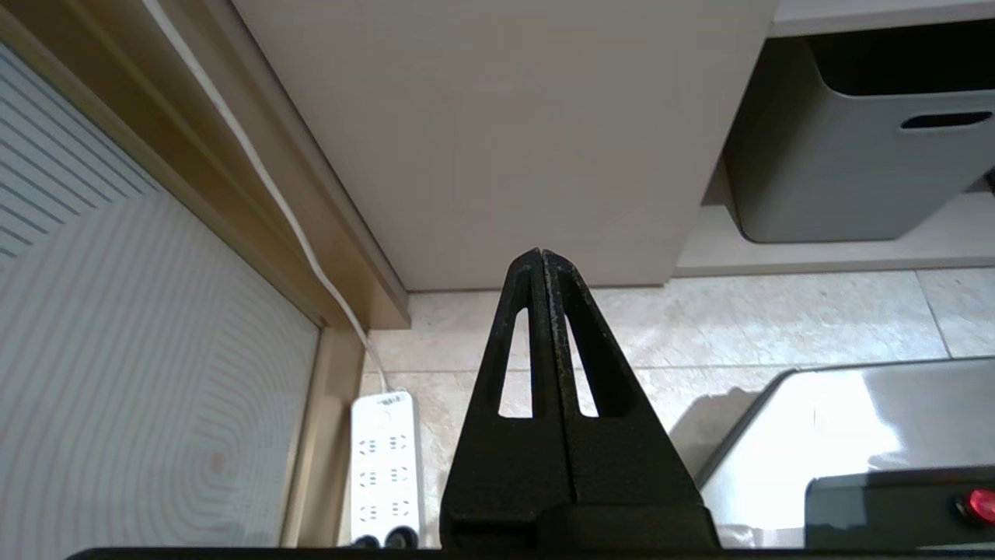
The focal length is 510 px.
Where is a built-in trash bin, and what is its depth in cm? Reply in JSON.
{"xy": [861, 138], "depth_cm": 53.9}
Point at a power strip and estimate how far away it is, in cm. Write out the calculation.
Position in the image: (385, 484)
Edge pixels: (350, 469), (420, 469)
Size in the image = 420 − 350 = 70 px
Real size ≈ 9.5 cm
Depth = focal length × real size / size in the image = 510 × 9.5 / 70 = 69.2 cm
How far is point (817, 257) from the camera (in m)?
0.74
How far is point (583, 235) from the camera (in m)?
0.68
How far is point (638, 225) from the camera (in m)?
0.65
